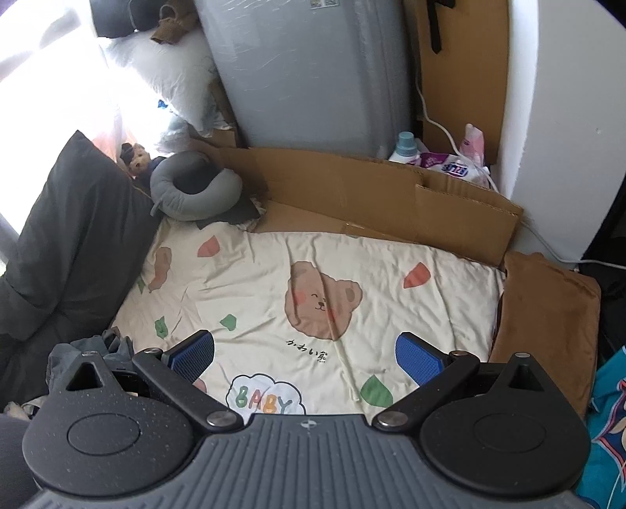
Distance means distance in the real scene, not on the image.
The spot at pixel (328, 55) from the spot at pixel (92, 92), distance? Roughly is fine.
Around 67 centimetres
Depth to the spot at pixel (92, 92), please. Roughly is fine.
Around 54 centimetres
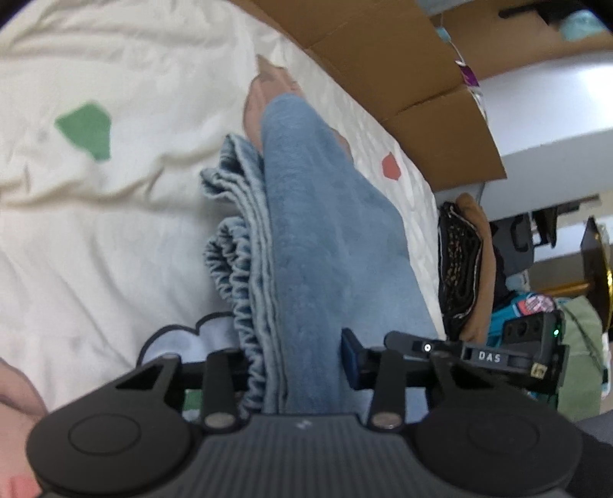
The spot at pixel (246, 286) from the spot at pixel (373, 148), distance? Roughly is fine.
Around 37 centimetres
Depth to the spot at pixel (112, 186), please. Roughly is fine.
Around 12 centimetres
